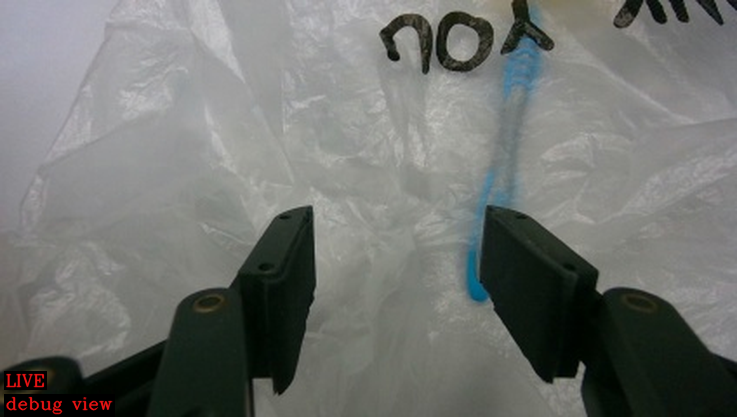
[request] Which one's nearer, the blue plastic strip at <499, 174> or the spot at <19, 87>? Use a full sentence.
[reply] In the comparison between the blue plastic strip at <499, 174> and the spot at <19, 87>, the closer to the camera is the blue plastic strip at <499, 174>.
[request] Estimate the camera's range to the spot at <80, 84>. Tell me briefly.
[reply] The depth of the spot at <80, 84> is 6.8in.
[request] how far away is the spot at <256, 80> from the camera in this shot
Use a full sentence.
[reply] The spot at <256, 80> has a depth from the camera of 6.5in.
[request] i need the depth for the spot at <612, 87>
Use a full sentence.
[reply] The distance from the camera to the spot at <612, 87> is 6.2in.
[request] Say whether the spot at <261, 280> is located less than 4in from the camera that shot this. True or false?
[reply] true
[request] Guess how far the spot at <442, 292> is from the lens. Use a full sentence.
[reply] In this image, the depth of the spot at <442, 292> is roughly 5.3in.
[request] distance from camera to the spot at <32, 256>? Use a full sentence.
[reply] The range from the camera to the spot at <32, 256> is 5.7in.
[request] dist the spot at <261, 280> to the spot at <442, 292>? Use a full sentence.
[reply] A straight line from the spot at <261, 280> to the spot at <442, 292> would be 3.3in long.
